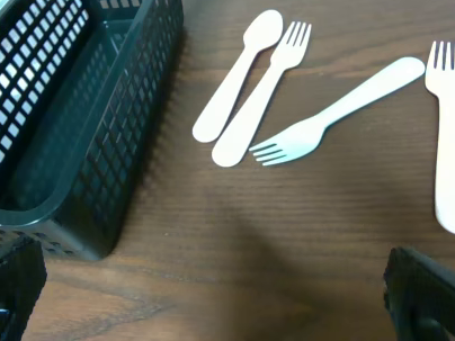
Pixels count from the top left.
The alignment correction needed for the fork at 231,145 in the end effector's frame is 0.5 inches right and 1.9 inches down.
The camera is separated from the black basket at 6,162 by 11.2 inches.
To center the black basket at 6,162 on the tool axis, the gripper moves 6.4 inches left and 2.6 inches down.
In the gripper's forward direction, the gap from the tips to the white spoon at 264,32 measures 11.2 inches.
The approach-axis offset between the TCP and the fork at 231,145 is 6.8 inches.
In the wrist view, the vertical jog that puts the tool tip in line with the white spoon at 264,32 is 0.7 inches up.
